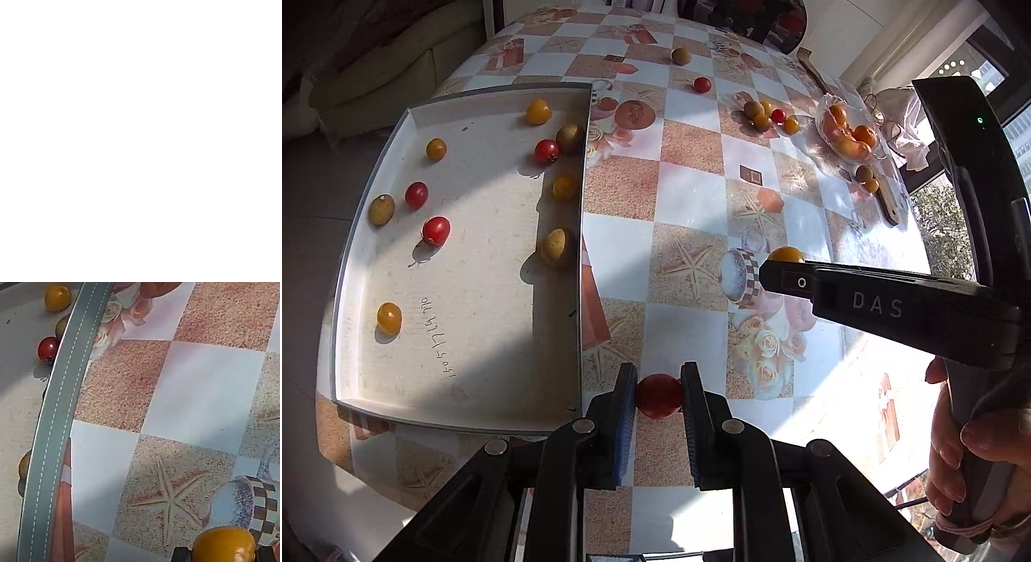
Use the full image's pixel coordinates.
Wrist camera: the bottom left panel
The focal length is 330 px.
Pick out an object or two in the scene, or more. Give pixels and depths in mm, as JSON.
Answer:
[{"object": "tray", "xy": [57, 441], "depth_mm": 224}]

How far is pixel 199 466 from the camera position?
0.603 ft

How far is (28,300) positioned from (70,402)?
163mm

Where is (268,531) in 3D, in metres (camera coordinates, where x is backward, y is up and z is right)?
(-0.154, -0.056, 0.065)

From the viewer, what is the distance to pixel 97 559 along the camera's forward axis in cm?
19.8

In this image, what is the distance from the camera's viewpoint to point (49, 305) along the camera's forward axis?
278 millimetres

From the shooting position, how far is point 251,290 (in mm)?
208

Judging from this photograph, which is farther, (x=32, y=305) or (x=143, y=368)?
(x=32, y=305)

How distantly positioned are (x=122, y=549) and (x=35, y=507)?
6.3cm

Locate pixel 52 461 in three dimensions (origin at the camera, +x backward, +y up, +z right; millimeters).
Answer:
(-218, -25, -60)

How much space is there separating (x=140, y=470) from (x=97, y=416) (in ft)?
0.180

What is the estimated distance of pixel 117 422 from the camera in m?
0.222

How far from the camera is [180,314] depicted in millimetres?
227

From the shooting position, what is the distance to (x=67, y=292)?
0.904ft

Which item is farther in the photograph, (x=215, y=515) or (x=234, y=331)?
(x=234, y=331)

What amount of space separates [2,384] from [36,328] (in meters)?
0.060

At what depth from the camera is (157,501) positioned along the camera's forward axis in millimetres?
189
